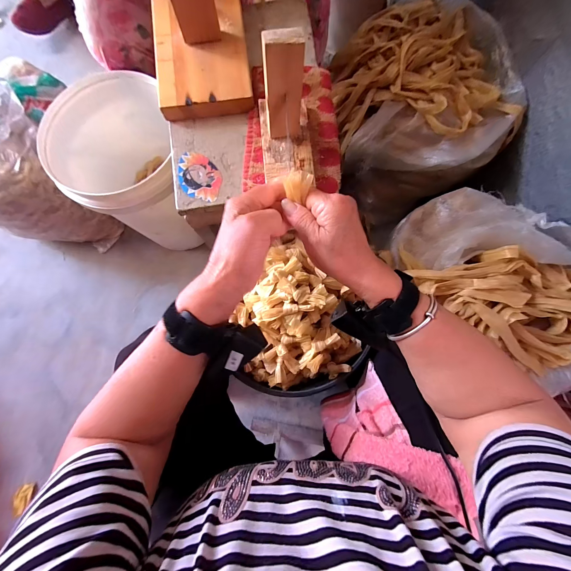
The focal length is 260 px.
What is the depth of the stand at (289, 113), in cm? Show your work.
Endpoints: (278, 29), (287, 174)
Actual size ~ 18.0 cm
Apparent size = sqrt((287 - 278)**2 + (174 - 29)**2) = 145 px
Depth = focal length * actual size / apparent size = 260 * 18.0 / 145 = 32.3 cm
